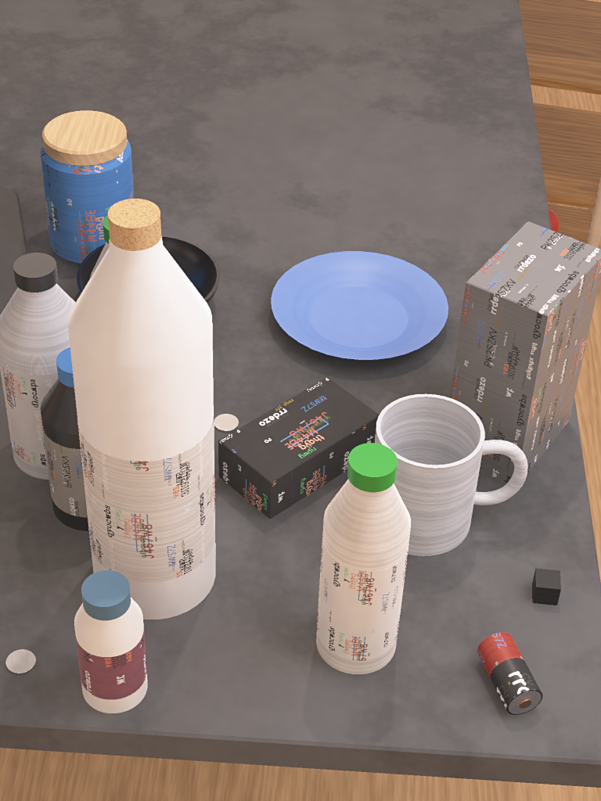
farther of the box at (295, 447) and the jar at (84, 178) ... The jar.
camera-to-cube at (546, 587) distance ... 97cm.
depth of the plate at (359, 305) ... 123cm.
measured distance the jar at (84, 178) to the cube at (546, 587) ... 54cm.
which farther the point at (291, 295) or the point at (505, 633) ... The point at (291, 295).
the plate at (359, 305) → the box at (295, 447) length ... 23cm.
